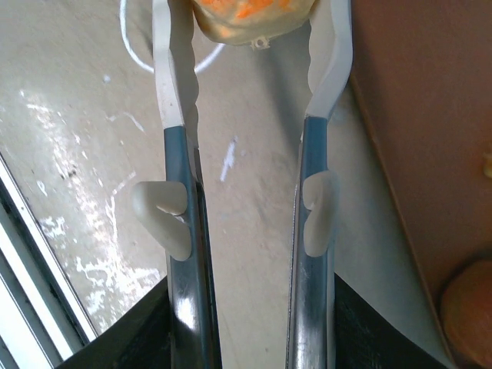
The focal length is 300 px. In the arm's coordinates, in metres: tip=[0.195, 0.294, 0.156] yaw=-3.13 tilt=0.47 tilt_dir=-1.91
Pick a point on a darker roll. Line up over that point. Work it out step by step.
Darker roll: pixel (470, 307)
Where the gripper would land: (218, 215)
Offset right in the image ≈ 0.202 m
Offset up in the image ≈ -0.077 m
Image right, in the arm's axes = (cos(yaw), sin(yaw)) = (cos(-3.13), sin(-3.13)) = (-1.000, -0.012)
Image up, in the arm's axes = (-sin(yaw), cos(yaw)) = (0.012, -1.000)
Move = offset right × image right + offset up × image up = 0.202 × (-1.000, -0.012) + (-0.077) × (0.012, -1.000) = (-0.203, 0.075) m
New position = tip + move = (0.195, 0.294) + (-0.203, 0.075) = (-0.008, 0.369) m
Length of the move = √((-0.203)² + 0.075²) = 0.216 m
Lined up already (within 0.02 m)? 0.216 ≥ 0.02, so no
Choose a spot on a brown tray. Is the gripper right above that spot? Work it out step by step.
Brown tray: pixel (430, 138)
Where the gripper would land: (218, 215)
Offset right in the image ≈ 0.187 m
Offset up in the image ≈ 0.064 m
Image right, in the arm's axes = (cos(yaw), sin(yaw)) = (cos(-3.13), sin(-3.13)) = (-1.000, -0.012)
Image up, in the arm's axes = (-sin(yaw), cos(yaw)) = (0.012, -1.000)
Move = offset right × image right + offset up × image up = 0.187 × (-1.000, -0.012) + 0.064 × (0.012, -1.000) = (-0.186, -0.066) m
New position = tip + move = (0.195, 0.294) + (-0.186, -0.066) = (0.009, 0.228) m
Length of the move = √((-0.186)² + (-0.066)²) = 0.197 m
Lined up (within 0.02 m)? 0.197 ≥ 0.02, so no
